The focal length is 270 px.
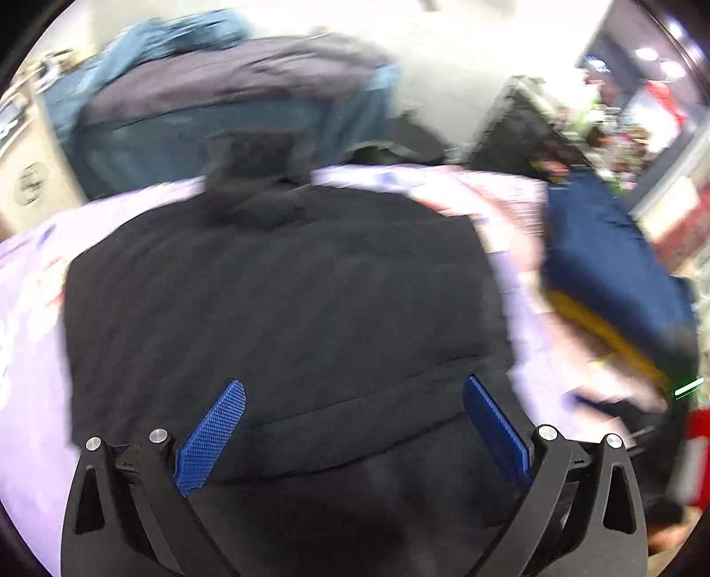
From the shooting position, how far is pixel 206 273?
0.211 metres

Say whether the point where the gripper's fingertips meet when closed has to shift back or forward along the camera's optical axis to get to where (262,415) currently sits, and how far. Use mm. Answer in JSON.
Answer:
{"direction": "forward", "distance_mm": 37}

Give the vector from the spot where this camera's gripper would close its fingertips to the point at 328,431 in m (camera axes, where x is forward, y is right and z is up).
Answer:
(0.031, -0.017, -0.051)

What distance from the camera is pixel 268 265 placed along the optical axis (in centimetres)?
22.6

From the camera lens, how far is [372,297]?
21.9 cm

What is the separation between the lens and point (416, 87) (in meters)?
1.022

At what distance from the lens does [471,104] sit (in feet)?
3.345

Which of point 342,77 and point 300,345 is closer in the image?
point 300,345

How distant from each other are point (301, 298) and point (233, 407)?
124mm

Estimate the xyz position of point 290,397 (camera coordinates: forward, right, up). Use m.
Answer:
(0.176, -0.044, -0.069)

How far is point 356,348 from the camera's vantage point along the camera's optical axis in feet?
0.649

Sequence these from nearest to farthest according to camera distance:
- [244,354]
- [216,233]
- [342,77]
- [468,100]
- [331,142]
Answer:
1. [244,354]
2. [216,233]
3. [342,77]
4. [331,142]
5. [468,100]

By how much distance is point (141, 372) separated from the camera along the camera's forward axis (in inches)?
6.24

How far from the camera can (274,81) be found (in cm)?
50.2

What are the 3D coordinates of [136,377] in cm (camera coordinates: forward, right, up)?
(15.6, -17.0, -6.1)

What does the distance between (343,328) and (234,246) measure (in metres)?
0.126

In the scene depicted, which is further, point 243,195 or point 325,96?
point 325,96

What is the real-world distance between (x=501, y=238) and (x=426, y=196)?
120mm

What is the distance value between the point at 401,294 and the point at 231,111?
75.9 cm

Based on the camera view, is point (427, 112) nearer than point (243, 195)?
No

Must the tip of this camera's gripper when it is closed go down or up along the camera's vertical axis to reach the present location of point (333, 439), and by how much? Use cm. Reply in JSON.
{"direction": "down", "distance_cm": 5.6}

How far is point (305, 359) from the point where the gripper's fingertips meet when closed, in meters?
0.071

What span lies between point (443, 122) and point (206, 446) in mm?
1550

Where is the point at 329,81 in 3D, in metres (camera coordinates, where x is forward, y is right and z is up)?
(0.510, -0.061, 0.533)

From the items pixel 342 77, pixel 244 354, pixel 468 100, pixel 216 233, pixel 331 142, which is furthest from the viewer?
pixel 468 100

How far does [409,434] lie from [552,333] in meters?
0.254

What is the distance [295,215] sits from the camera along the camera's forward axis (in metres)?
0.261
